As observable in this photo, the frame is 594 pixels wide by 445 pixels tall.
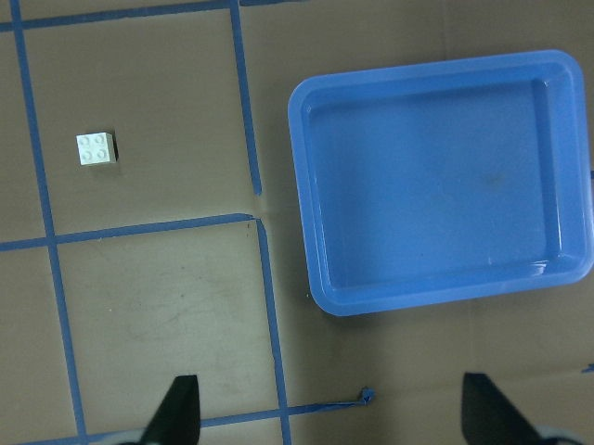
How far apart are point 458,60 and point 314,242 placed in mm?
257

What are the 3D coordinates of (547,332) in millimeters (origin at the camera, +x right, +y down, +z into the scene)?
(305, 133, 530)

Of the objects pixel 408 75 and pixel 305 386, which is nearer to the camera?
pixel 408 75

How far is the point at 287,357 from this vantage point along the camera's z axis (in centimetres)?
51.6

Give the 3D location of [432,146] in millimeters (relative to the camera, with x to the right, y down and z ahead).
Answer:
(156, -91, 507)

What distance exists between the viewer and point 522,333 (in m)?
0.528

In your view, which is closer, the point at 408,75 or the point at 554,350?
the point at 408,75

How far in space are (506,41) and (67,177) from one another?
534 mm

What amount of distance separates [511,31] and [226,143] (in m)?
0.358

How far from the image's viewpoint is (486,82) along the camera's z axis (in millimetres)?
500

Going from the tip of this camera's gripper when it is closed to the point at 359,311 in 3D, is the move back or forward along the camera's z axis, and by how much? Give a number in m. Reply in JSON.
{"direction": "forward", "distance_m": 0.324}

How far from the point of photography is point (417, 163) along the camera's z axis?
19.97 inches

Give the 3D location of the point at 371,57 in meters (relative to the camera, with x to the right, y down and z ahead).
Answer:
(0.084, -0.193, 0.499)

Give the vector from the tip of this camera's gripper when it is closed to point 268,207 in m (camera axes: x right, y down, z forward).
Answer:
(-0.048, -0.078, 0.344)

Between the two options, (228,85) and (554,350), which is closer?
(228,85)

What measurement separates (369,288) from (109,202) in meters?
0.319

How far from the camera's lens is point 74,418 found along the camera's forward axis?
0.509 m

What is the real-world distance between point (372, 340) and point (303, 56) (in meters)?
0.346

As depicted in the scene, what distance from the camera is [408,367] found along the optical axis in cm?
52.4

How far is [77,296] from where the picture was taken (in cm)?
50.0

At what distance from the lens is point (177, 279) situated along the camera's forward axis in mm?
504

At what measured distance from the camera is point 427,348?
0.523 m

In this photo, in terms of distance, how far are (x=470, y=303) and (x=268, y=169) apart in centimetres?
29.2

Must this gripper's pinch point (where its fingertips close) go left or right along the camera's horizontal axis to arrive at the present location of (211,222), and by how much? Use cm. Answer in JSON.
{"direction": "left", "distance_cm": 11.5}

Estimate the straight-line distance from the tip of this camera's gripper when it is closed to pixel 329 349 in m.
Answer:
0.370
